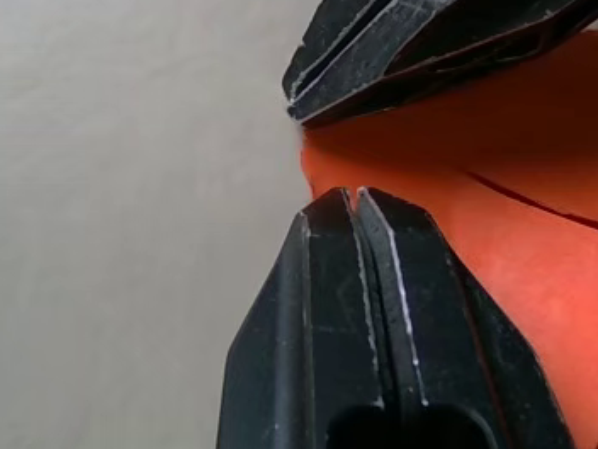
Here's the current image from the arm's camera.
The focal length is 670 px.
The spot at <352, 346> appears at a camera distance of 63 millimetres.
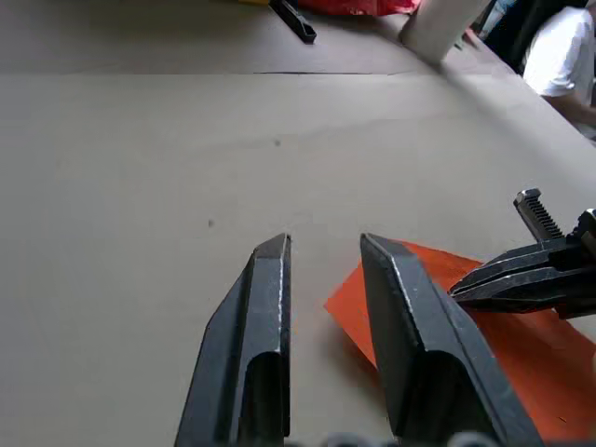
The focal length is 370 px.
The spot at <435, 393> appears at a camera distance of 62 millimetres.
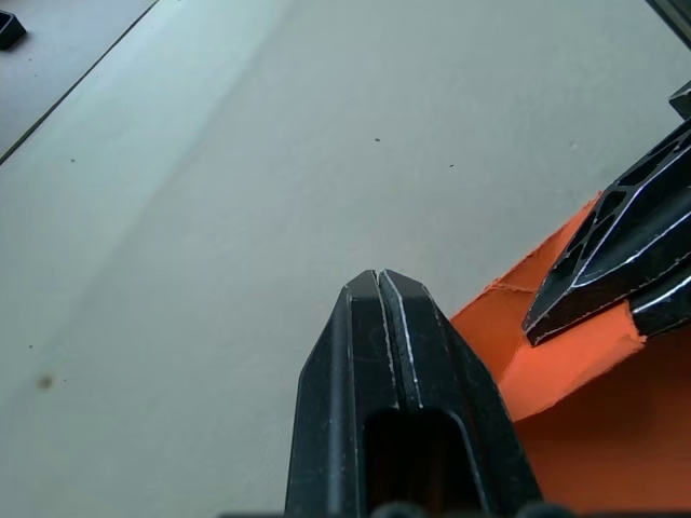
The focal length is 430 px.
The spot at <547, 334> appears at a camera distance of 97 millimetres.
